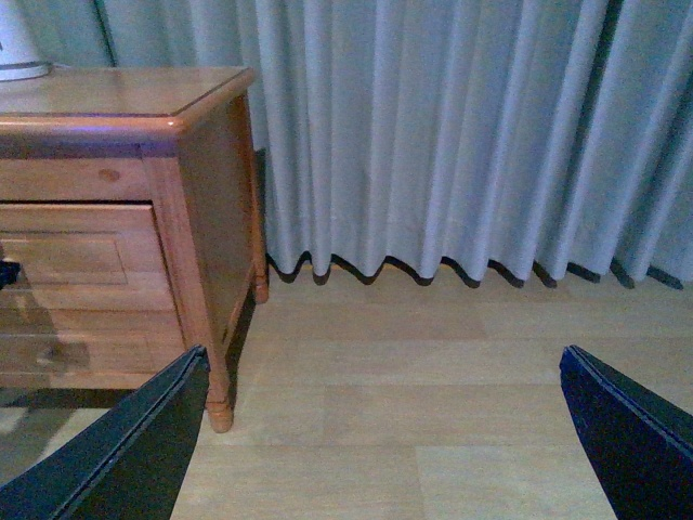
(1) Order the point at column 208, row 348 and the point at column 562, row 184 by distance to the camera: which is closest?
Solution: point at column 208, row 348
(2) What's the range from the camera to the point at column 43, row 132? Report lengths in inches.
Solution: 16.3
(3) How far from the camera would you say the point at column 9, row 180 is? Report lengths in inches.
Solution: 17.6
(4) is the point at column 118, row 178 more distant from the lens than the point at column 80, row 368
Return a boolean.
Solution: false
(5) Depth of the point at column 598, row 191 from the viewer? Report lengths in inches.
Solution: 37.0
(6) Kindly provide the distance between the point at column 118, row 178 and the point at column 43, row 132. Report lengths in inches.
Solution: 3.0
